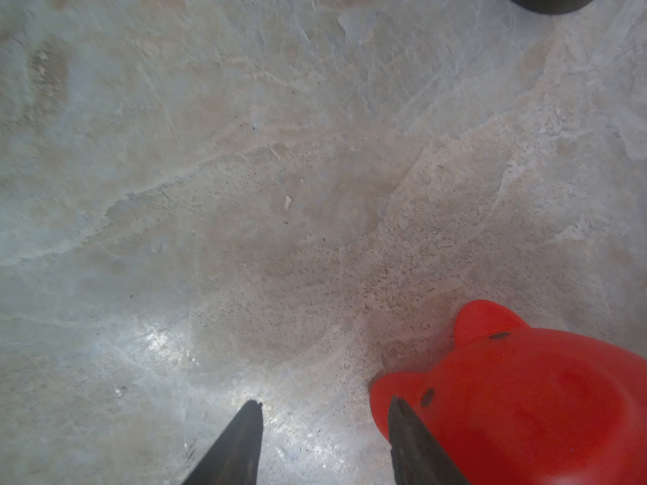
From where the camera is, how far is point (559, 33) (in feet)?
0.457

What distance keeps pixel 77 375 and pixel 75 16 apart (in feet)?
0.408

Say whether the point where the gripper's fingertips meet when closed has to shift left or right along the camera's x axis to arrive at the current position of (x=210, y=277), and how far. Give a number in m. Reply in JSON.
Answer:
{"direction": "left", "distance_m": 0.048}

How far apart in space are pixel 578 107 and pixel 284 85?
6.07 inches

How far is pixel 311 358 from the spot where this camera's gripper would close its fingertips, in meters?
0.032

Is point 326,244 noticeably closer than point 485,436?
No

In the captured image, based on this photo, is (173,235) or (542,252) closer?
(173,235)

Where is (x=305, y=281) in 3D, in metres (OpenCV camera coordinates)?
(-0.008, 0.017, 0.121)

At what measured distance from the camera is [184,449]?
4.52 inches

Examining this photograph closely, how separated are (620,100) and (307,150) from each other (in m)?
0.177

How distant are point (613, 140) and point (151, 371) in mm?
257

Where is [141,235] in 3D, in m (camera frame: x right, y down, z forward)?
(-0.071, -0.002, 0.108)

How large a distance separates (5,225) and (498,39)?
219 mm

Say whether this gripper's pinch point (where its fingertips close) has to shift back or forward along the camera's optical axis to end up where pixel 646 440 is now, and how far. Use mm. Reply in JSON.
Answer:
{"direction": "back", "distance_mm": 28}

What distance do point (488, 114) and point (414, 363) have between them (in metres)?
0.122

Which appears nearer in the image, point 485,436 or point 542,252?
point 485,436

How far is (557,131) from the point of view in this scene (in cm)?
14.3

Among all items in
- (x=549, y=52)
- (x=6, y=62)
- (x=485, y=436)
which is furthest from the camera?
(x=549, y=52)

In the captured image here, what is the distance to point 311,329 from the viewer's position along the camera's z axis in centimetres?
12.3

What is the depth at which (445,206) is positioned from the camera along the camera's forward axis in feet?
0.437

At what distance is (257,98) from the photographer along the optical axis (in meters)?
0.113

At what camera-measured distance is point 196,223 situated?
0.366ft

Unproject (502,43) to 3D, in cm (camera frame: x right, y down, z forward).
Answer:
(8.6, -9.0, 13.3)

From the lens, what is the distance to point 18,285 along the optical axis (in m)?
0.101

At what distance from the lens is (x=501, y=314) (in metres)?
0.130

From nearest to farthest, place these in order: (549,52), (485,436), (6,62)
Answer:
(485,436) → (6,62) → (549,52)

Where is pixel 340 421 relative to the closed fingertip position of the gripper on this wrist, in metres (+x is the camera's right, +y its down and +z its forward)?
(0.007, 0.027, 0.035)
